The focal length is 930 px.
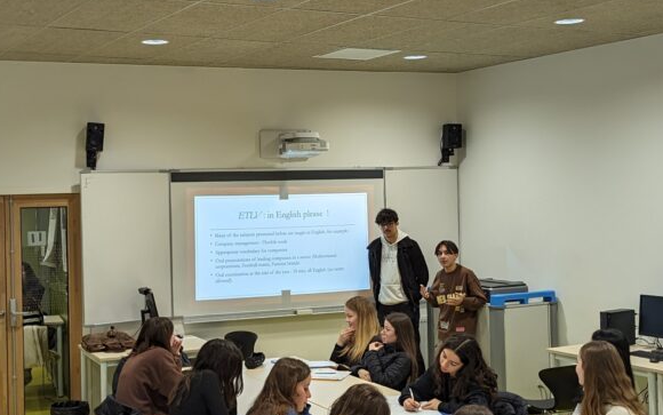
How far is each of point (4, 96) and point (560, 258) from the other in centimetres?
496

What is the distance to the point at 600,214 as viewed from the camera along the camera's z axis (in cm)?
780

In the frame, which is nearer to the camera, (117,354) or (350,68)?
(117,354)

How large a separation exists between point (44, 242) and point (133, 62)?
5.72 feet

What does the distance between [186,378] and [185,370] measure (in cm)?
72

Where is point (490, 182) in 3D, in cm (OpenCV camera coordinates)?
(154, -24, 906)

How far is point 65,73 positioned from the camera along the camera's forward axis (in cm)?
785

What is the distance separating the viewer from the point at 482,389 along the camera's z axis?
5.15 m

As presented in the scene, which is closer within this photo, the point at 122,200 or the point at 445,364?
the point at 445,364

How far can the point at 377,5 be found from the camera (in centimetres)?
574

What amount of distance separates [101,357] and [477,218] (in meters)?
3.99

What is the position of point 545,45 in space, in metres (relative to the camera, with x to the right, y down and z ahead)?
(1.74, -1.32, 7.67)

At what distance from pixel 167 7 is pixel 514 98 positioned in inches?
162

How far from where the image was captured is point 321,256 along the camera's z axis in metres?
8.83

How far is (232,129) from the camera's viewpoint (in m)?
8.51

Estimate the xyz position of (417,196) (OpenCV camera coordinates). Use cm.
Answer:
(85, -11, 922)

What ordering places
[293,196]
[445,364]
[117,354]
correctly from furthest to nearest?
[293,196], [117,354], [445,364]

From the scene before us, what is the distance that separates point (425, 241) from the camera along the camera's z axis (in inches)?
364

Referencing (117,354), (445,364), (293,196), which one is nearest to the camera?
(445,364)

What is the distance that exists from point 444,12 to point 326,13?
29.8 inches

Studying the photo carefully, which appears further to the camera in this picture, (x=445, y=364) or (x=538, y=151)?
(x=538, y=151)

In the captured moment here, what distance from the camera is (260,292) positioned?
8.55m

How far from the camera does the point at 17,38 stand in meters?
6.53
